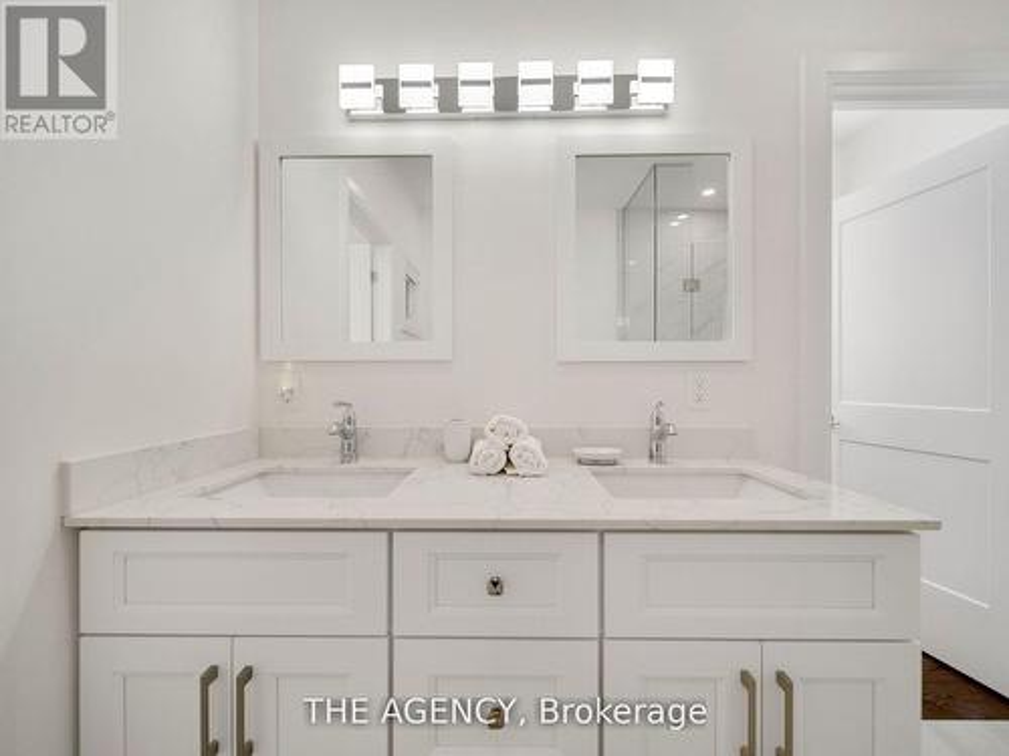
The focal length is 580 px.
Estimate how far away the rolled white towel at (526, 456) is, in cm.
144.2
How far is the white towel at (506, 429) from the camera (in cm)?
152.7
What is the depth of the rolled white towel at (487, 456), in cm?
146.7
